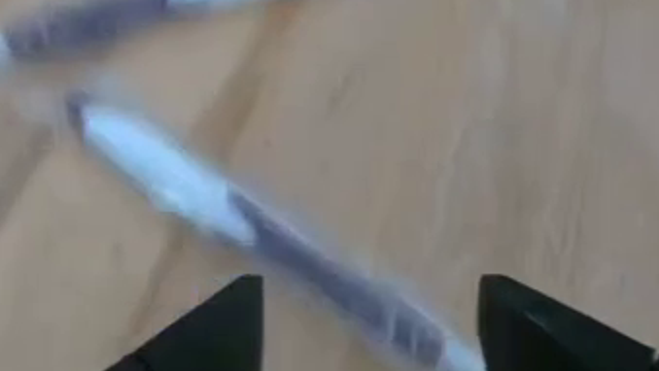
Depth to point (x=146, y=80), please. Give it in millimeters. 189
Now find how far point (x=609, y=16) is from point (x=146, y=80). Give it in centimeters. 15.0
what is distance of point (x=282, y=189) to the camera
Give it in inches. 6.7
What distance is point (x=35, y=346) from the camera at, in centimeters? 14.5
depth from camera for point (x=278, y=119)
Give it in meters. 0.182
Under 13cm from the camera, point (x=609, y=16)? Nope
